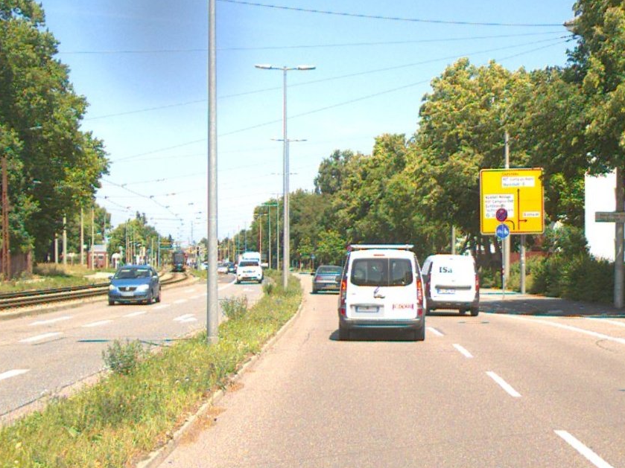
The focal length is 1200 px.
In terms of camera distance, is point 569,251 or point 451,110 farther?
point 451,110

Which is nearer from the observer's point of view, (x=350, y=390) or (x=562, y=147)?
(x=350, y=390)

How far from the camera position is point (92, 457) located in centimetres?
813

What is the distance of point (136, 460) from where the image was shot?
28.3ft

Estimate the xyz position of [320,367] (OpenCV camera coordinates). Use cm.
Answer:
(12, 185, 1750)

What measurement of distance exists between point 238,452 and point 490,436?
8.01 feet

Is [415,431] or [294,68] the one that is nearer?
[415,431]

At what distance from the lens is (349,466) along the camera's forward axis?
29.5 feet

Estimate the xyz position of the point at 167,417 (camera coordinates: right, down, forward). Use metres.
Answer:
(-1.21, 1.47, 10.12)

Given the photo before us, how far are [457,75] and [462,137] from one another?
12.8 ft

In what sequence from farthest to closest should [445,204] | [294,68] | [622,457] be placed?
[445,204]
[294,68]
[622,457]

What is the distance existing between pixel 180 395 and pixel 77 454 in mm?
3728

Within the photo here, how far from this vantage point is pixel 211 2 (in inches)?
770

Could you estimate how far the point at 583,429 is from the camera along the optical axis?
11212 millimetres

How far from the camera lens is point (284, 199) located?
46524 millimetres

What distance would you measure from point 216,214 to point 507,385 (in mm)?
6360

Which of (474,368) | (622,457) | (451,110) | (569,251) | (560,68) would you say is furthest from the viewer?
(451,110)

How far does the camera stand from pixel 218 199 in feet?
64.1

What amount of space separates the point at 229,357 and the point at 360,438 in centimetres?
618

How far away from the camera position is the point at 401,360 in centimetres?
1894

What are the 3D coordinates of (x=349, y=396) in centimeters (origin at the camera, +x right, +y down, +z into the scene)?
(42, 177, 1379)

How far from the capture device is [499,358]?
19362 mm

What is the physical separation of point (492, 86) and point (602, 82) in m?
32.1
